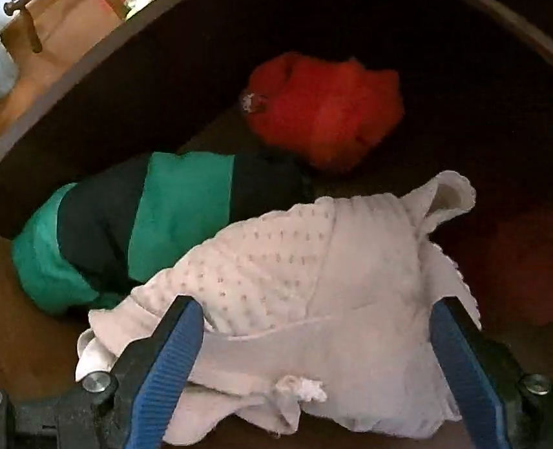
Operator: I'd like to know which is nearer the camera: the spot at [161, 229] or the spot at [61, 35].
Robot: the spot at [161, 229]
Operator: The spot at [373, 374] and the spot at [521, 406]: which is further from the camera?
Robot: the spot at [373, 374]
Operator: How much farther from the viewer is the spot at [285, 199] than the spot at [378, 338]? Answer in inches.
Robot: about 1.7 inches
